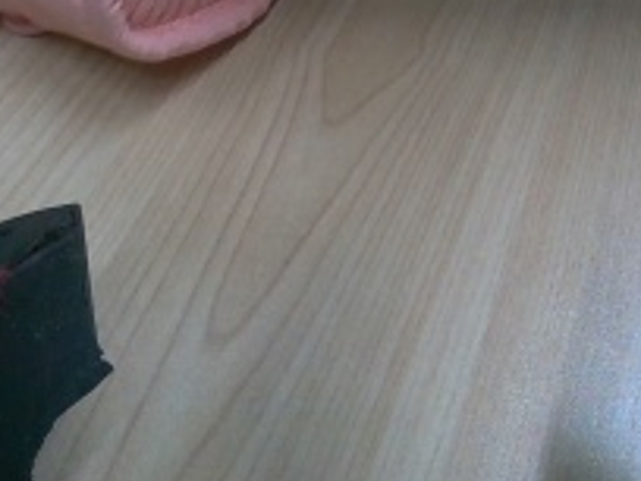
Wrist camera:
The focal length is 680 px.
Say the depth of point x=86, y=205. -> Approximately 15.0 centimeters
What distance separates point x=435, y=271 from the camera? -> Approximately 13.7 centimeters
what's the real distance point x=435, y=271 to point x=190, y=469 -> Approximately 5.9 centimeters
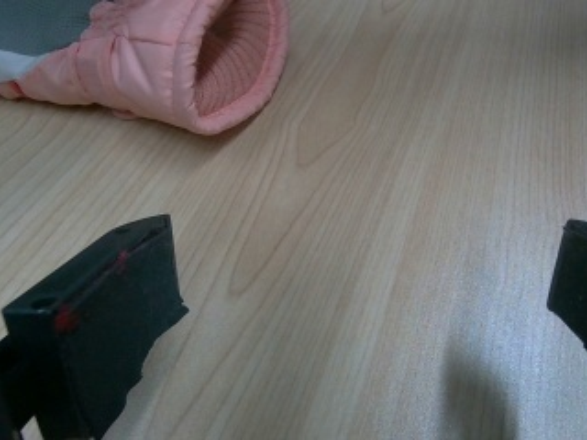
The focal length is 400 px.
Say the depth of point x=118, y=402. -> Approximately 7.4 centimeters
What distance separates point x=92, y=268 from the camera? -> Approximately 7.1 centimeters
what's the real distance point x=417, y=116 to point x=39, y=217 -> Approximately 15.7 centimeters
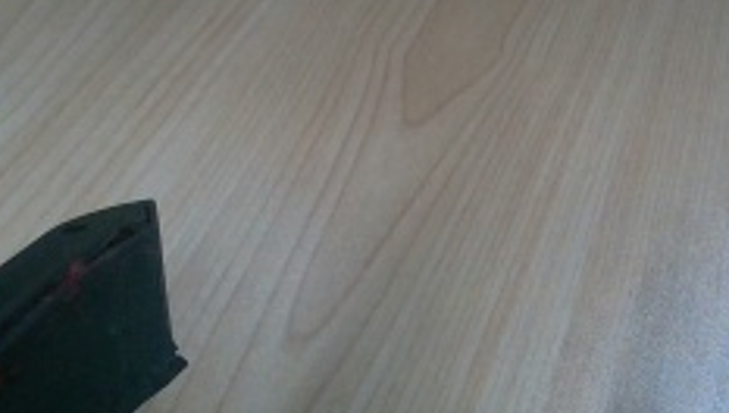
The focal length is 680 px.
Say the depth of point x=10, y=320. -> Approximately 6.7 centimeters
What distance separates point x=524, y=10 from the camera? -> Approximately 18.2 centimeters
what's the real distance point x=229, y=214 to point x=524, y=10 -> Approximately 9.7 centimeters
